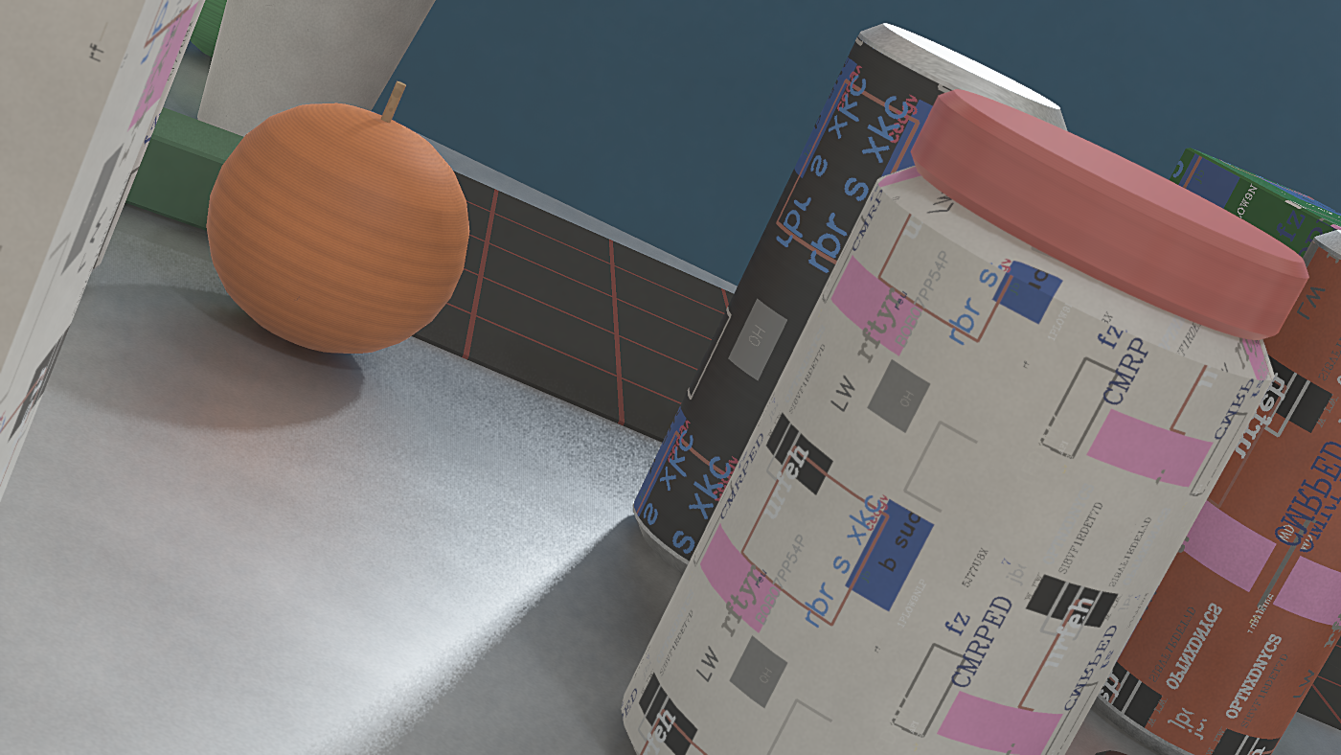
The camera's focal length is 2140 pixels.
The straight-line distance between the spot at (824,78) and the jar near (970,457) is 843mm.
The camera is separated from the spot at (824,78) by 1174mm.
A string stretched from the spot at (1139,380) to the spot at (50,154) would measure 174mm.
